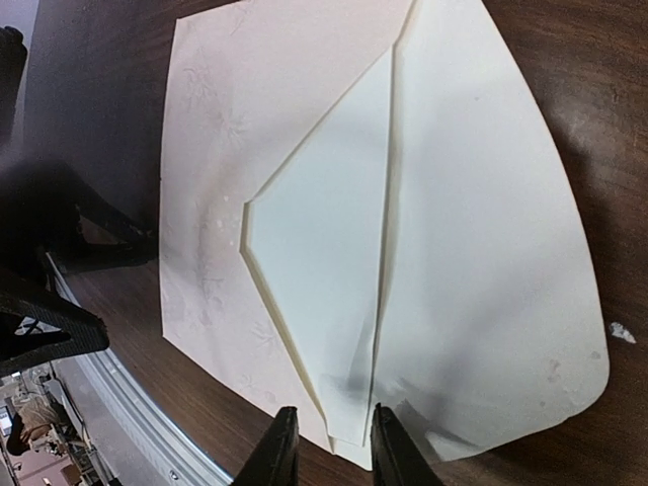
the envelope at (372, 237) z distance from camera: 9.2 centimeters
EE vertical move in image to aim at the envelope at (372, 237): up
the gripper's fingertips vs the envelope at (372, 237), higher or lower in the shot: lower
